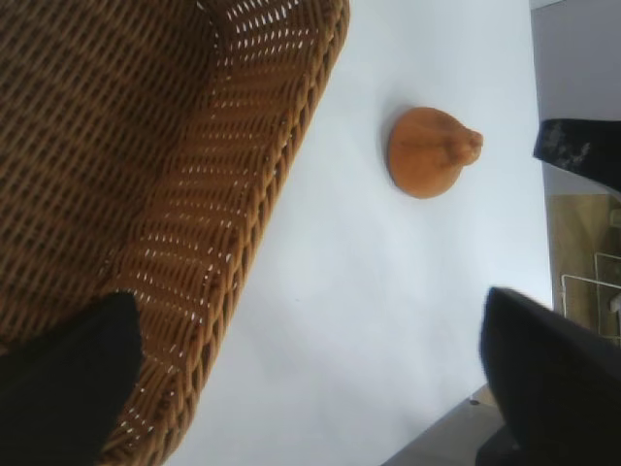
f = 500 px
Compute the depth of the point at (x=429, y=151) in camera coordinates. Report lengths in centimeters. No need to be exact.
44

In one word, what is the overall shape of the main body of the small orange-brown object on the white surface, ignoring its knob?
Round

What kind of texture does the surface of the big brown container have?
It has a woven, wicker-like texture.

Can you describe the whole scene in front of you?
A large brown woven basket fills the left side of the view, resting on a white surface. To its right sits a small orange-brown object with a knob at one end. Dark gripper parts show at the edges, and some white wire is visible beyond the table on the right.

